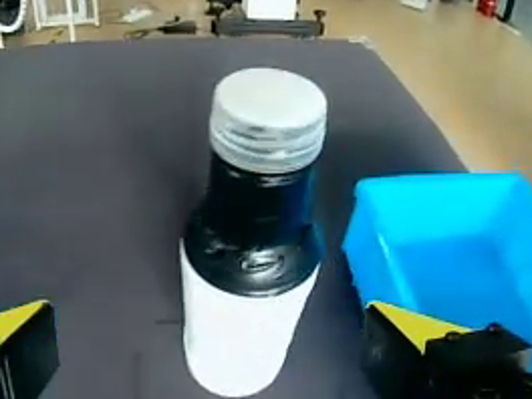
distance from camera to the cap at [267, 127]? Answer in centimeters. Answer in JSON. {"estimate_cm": 13.5}
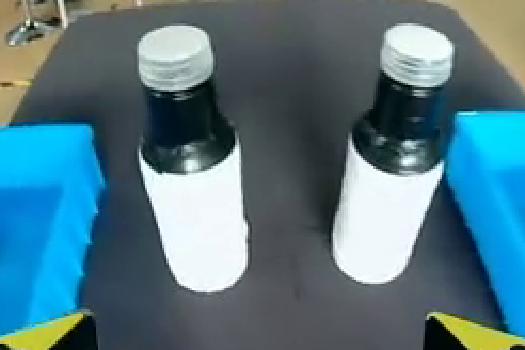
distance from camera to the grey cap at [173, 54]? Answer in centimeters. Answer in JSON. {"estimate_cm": 21.7}
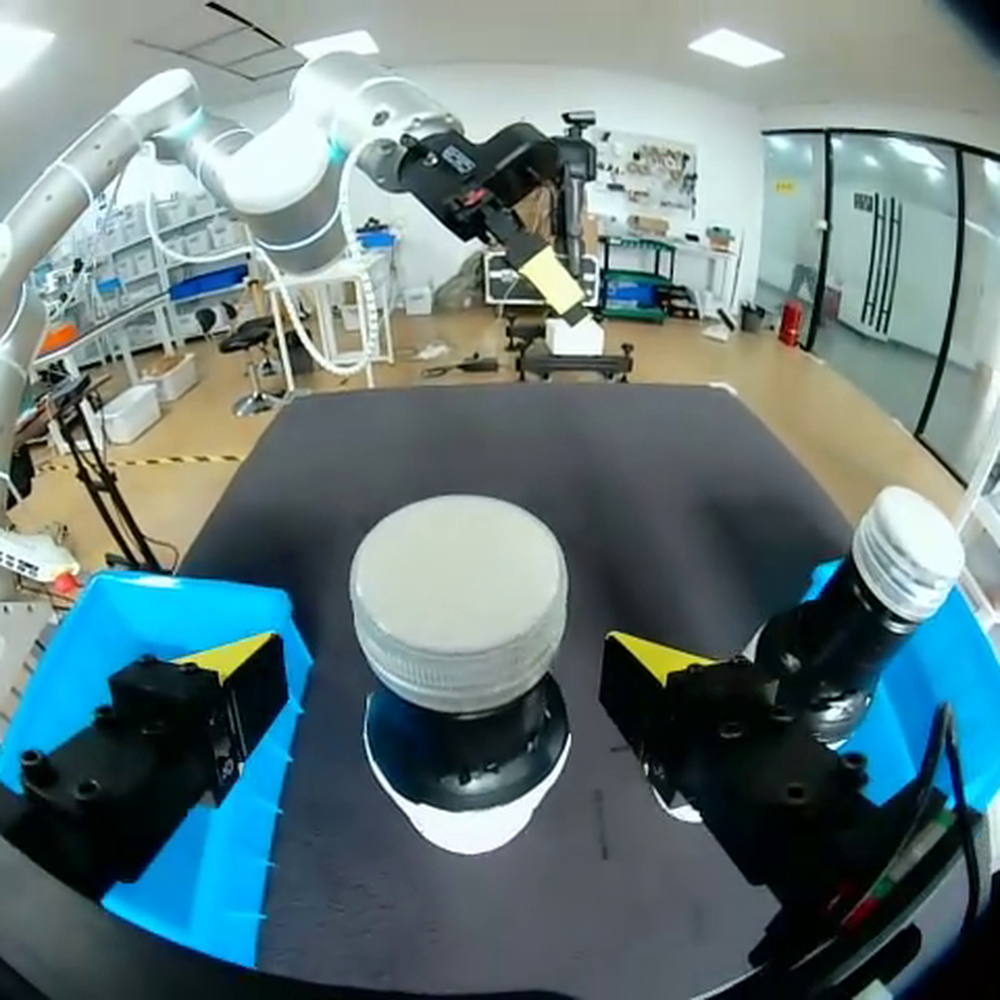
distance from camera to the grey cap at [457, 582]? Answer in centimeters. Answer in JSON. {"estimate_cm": 7.3}
